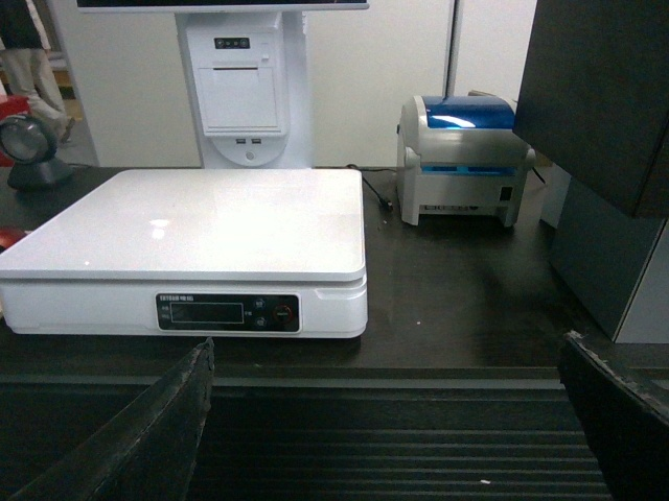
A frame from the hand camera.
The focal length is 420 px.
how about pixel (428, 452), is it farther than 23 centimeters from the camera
yes
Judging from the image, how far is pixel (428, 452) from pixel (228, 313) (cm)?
25.7 centimeters
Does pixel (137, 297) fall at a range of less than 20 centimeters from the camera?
no
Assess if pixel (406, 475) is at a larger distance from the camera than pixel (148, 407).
yes
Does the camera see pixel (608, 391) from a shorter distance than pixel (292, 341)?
yes
